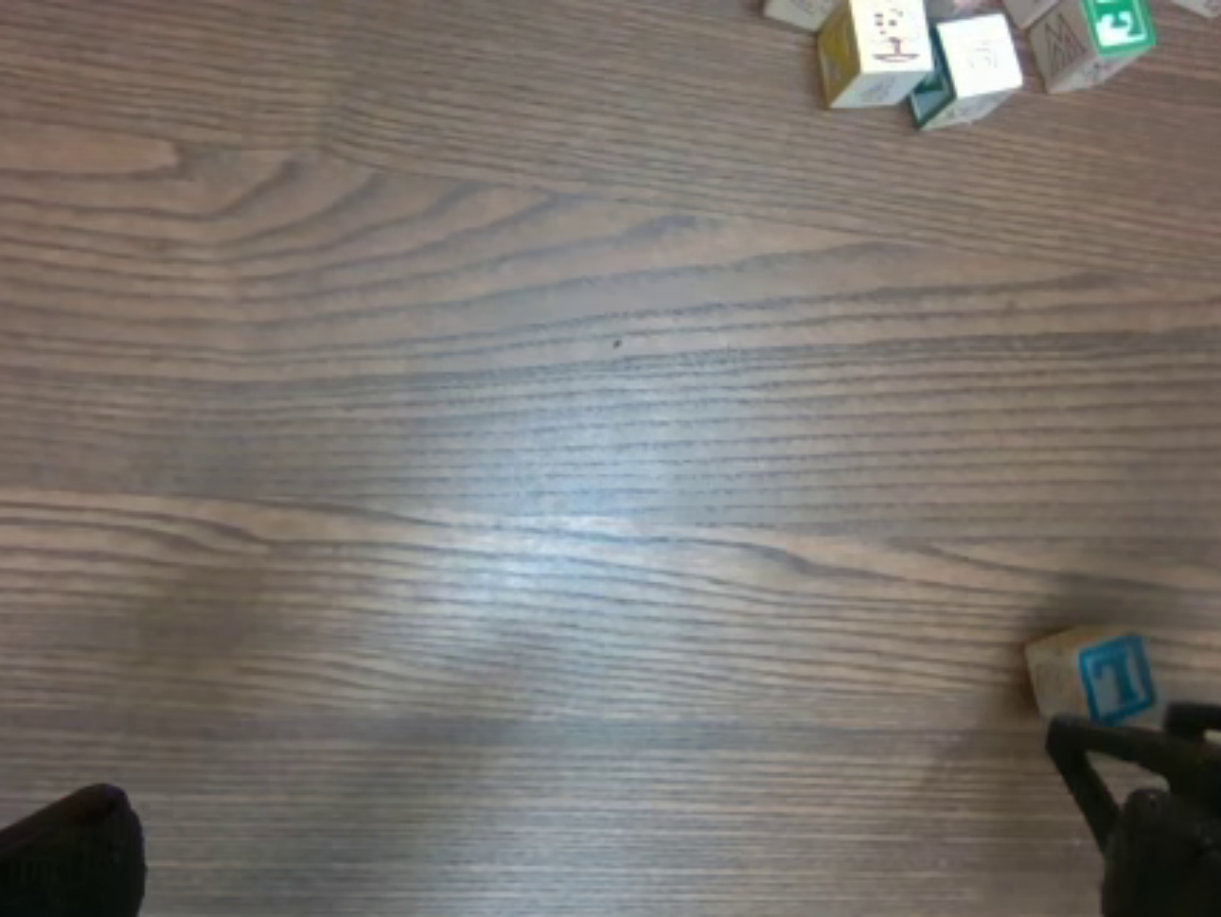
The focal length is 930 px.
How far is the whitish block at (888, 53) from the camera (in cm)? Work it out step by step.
True size ~ 4.1 cm
Endpoints: (822, 53), (929, 53)
Size in the image = 929 - 822 = 107 px
Distance = focal length * true size / size in the image = 930 * 4.1 / 107 = 35.6 cm
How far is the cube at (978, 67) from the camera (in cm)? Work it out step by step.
True size ~ 3.5 cm
Endpoints: (927, 78), (1016, 60)
Size in the image = sqrt((1016 - 927)**2 + (78 - 60)**2) = 91 px
Distance = focal length * true size / size in the image = 930 * 3.5 / 91 = 35.8 cm
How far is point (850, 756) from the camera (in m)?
0.35
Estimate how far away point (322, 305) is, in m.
0.32
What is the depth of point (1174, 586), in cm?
38.8
